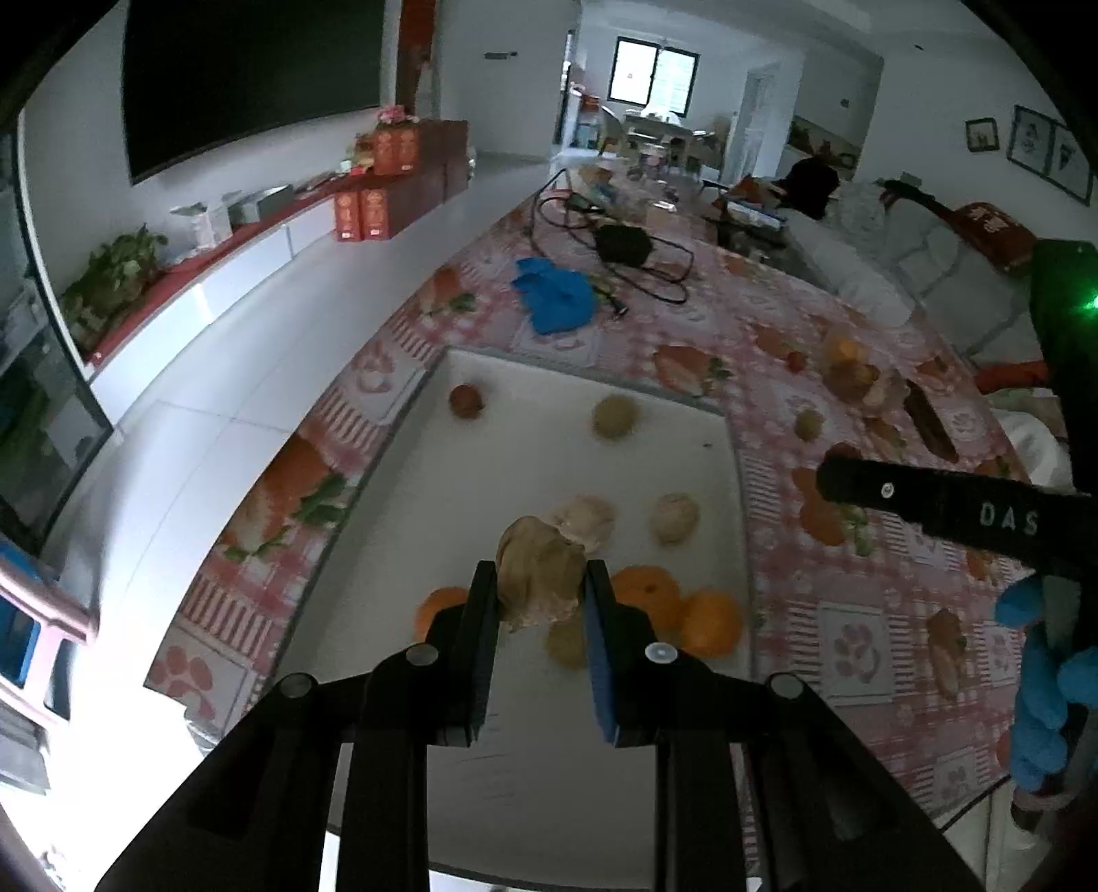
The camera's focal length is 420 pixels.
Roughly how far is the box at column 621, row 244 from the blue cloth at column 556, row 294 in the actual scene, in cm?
That's roughly 17.0 centimeters.
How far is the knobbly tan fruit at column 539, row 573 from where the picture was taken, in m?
It's about 0.112 meters away.
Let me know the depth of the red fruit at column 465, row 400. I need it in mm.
274 millimeters, roughly.
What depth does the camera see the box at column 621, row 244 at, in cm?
Somewhere near 48.4 centimeters.
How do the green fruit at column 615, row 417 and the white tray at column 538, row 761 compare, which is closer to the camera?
The white tray.
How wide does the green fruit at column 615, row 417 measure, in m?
Somewhere near 0.033 meters.
